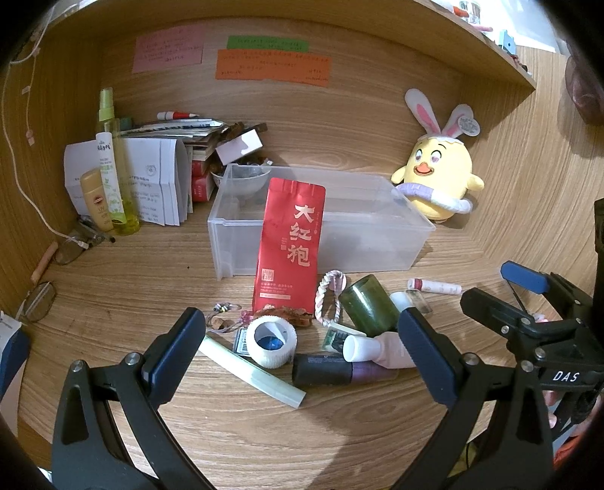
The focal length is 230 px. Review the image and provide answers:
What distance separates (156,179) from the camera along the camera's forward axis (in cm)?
26.2

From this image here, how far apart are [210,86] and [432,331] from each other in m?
0.462

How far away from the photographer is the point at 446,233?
0.402 metres

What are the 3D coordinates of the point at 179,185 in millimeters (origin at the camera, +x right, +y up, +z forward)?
(-172, 83, 288)

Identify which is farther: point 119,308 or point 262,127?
point 262,127

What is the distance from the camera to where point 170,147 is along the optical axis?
24.1 centimetres

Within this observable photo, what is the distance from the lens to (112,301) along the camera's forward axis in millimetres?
190

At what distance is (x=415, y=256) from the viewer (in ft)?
0.927

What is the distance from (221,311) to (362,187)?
295mm

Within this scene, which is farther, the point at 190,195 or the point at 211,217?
the point at 190,195

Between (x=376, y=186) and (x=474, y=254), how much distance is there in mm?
234

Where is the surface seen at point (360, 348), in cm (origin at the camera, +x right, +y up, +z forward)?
(4.3, -7.8, 15.6)

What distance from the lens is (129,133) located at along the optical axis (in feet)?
0.832

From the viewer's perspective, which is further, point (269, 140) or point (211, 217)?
point (269, 140)

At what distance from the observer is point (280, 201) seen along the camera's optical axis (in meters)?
0.208

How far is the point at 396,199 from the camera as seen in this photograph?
0.333 metres

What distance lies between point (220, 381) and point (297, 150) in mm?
410

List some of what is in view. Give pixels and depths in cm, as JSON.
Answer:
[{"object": "red pouch", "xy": [291, 245], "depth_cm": 21.0}]
